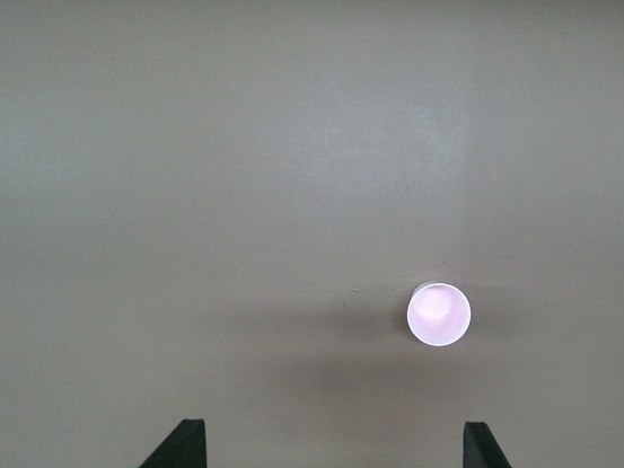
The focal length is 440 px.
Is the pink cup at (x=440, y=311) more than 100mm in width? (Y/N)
N
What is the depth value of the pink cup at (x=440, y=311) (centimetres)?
approximately 59.5cm
